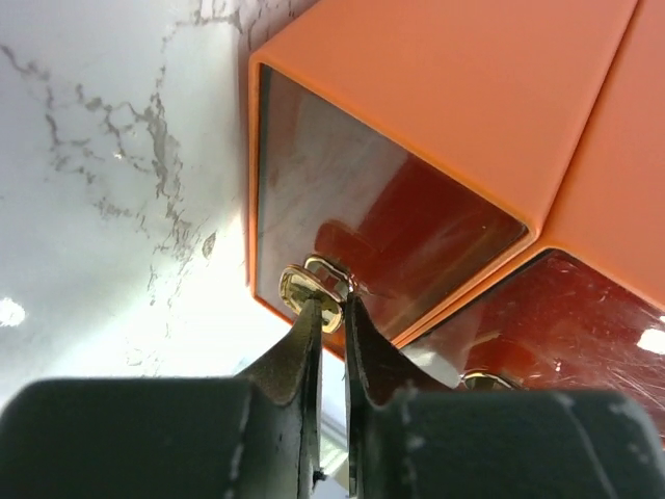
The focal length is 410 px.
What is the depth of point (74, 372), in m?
0.109
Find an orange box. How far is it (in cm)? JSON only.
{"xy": [417, 129], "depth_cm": 8.3}
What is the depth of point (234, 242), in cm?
16.5
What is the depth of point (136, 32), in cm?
6.4
